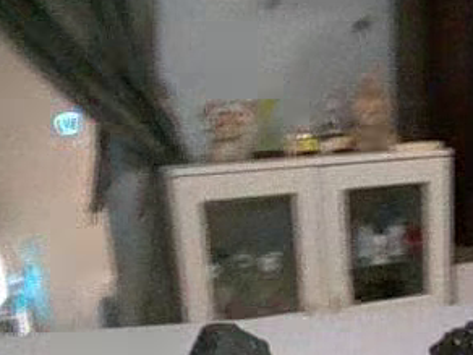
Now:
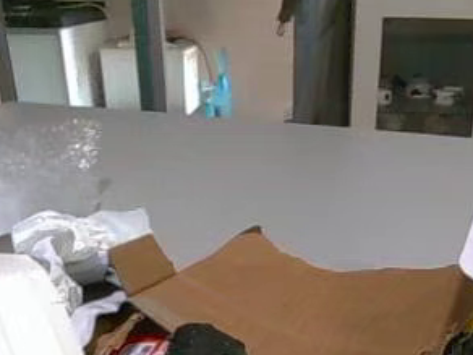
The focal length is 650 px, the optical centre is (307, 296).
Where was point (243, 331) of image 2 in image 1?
out of view
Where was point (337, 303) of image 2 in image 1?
out of view
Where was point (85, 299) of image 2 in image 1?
out of view
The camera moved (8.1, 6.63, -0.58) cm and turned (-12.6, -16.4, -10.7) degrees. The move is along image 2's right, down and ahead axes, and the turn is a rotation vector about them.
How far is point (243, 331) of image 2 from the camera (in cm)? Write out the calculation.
Match in image 1: out of view, so can't triangulate
Depth ≈ 36.2 cm
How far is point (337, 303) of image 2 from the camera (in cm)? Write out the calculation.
Match in image 1: out of view, so can't triangulate
Depth ≈ 40.1 cm
